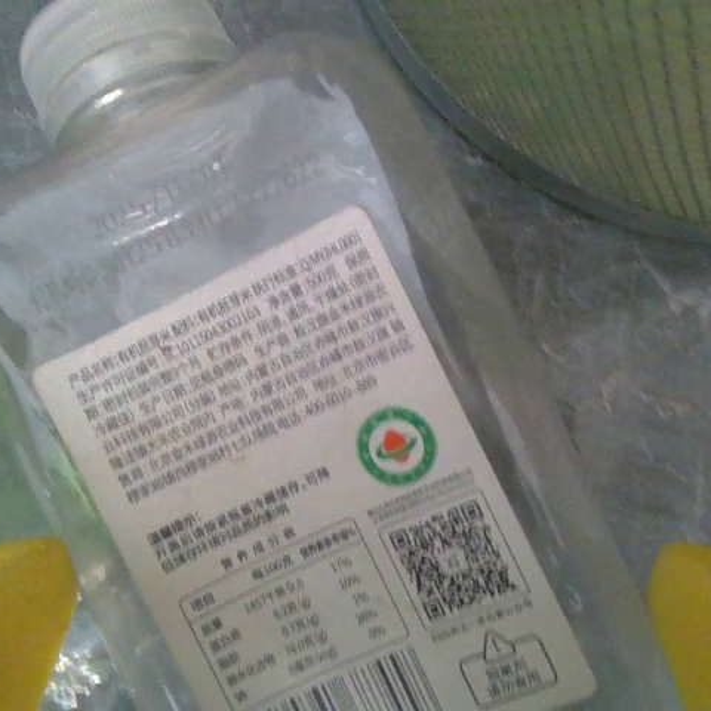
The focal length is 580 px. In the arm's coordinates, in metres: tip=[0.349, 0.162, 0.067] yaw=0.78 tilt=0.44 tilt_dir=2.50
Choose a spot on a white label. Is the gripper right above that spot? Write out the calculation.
White label: pixel (271, 440)
Spot straight below the gripper: (364, 566)
Offset right in the picture ≈ -0.015 m
Offset up in the picture ≈ 0.020 m
Picture right, in the arm's axes = (cos(yaw), sin(yaw)) = (cos(0.78), sin(0.78)) = (0.711, 0.703)
Picture up, in the arm's axes = (-sin(yaw), cos(yaw)) = (-0.703, 0.711)
Move = offset right × picture right + offset up × picture up = -0.015 × (0.711, 0.703) + 0.020 × (-0.703, 0.711) = (-0.025, 0.004) m
Target = tip + move = (0.349, 0.162) + (-0.025, 0.004) = (0.324, 0.166) m
Distance to move = √((-0.025)² + 0.004²) = 0.025 m
Lined up (within 0.02 m)? 0.025 ≥ 0.02, so no
